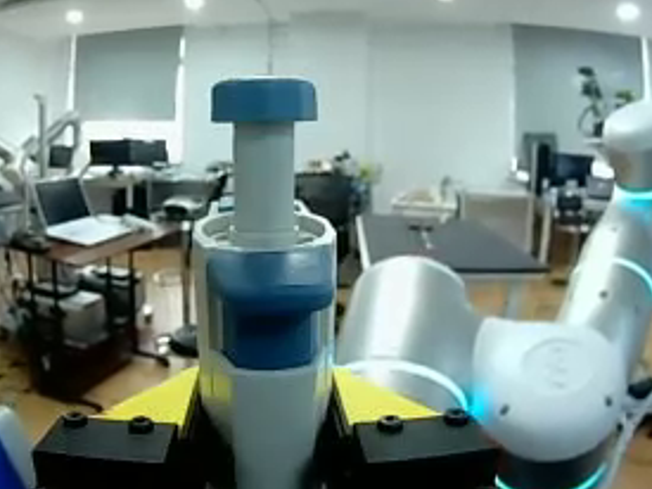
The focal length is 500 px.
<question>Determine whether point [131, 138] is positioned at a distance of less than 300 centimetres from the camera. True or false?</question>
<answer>False</answer>
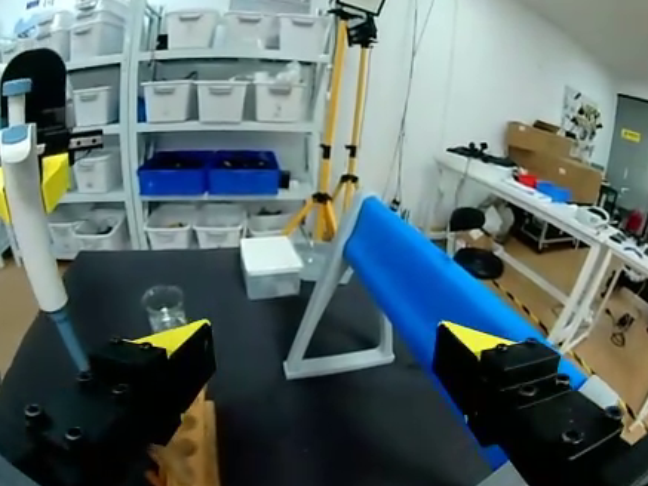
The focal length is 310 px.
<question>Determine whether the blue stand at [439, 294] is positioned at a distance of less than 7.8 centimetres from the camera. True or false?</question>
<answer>False</answer>
